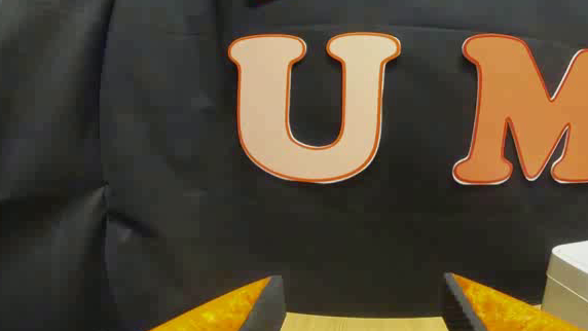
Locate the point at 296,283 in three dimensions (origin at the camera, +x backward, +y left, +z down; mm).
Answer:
(-642, 4, 275)

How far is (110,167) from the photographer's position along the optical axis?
0.604 meters

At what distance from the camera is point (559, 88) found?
446 millimetres

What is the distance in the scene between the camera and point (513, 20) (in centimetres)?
45.7

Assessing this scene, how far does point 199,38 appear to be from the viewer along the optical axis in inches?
25.54

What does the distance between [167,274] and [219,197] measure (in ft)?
0.763

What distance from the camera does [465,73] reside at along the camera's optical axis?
1.670ft

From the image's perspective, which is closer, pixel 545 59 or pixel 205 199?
pixel 545 59

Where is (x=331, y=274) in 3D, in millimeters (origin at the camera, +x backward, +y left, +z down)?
(-623, -66, 249)

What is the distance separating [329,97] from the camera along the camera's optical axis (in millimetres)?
583

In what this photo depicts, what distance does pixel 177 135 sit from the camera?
649mm

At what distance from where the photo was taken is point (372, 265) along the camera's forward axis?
23.73 inches

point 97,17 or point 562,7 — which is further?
point 97,17

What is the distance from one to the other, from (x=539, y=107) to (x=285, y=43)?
1.651ft

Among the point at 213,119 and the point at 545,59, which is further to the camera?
the point at 213,119

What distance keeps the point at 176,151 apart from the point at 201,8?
1.171ft

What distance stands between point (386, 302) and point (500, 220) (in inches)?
11.76

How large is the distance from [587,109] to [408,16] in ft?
1.354

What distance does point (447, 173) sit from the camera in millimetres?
547

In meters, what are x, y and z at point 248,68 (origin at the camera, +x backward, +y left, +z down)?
(-0.612, 0.095, -0.210)

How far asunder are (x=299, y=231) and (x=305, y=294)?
16.1 cm
